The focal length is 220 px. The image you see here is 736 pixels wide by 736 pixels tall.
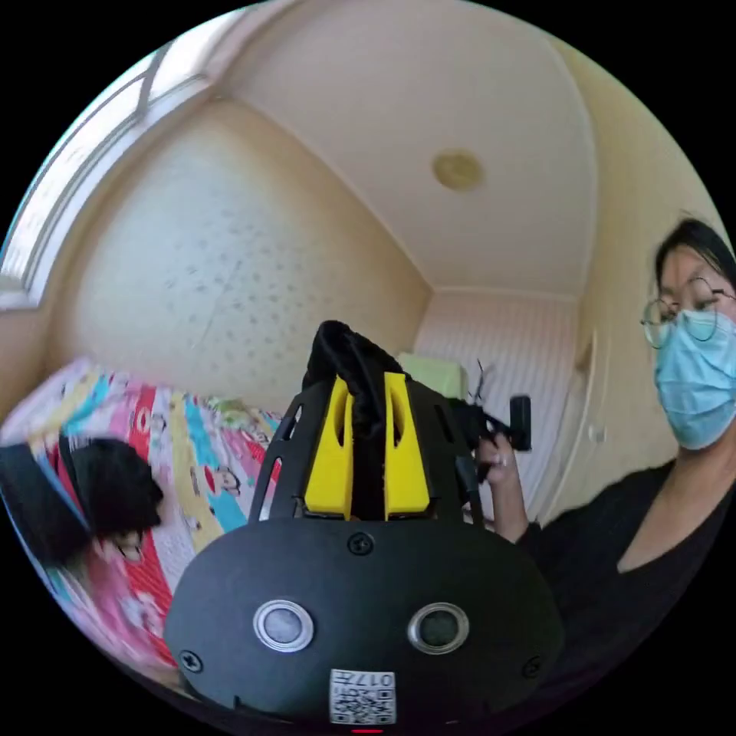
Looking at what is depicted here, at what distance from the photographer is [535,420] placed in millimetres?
1945
